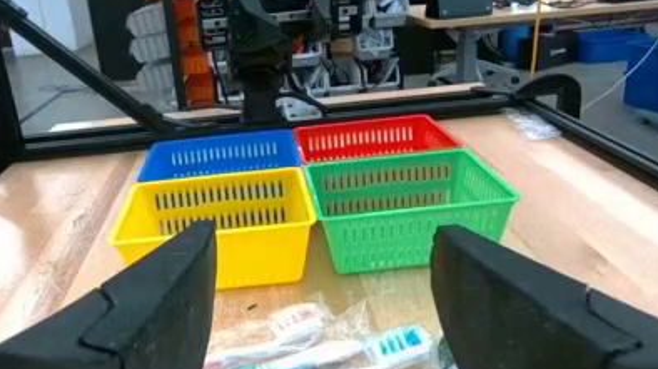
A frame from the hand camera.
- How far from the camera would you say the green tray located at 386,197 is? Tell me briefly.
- It's roughly 0.509 m from the lens.
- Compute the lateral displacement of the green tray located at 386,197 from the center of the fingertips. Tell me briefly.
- About 0.100 m right, I think.
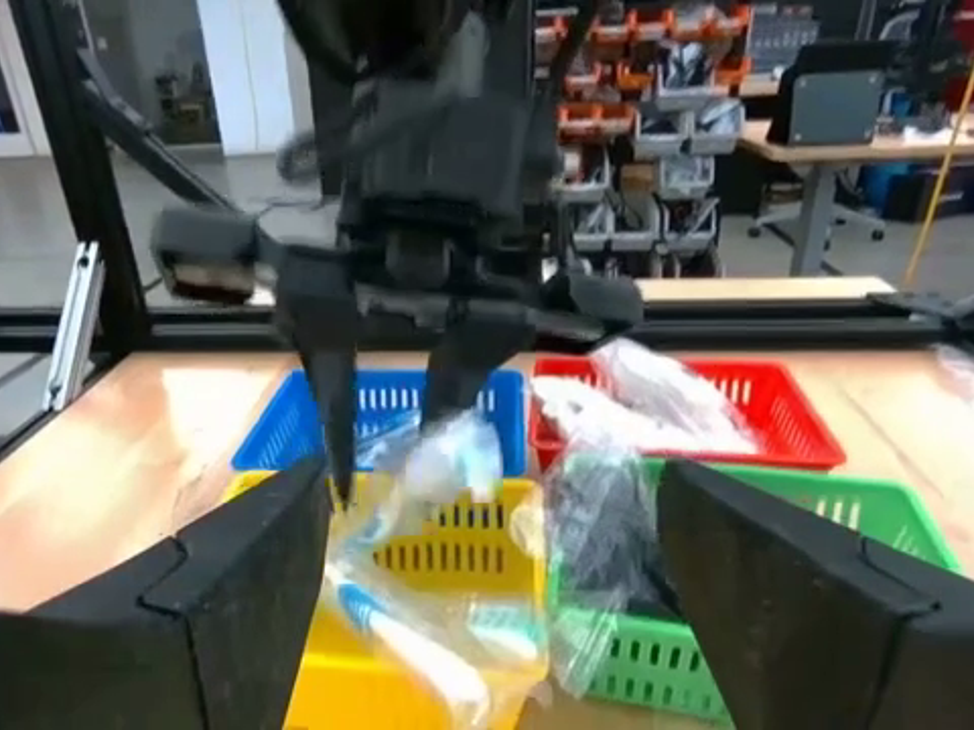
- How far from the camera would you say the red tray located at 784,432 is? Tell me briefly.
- It's roughly 0.365 m from the lens.
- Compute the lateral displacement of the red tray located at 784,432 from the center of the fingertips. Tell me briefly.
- About 0.191 m right, I think.
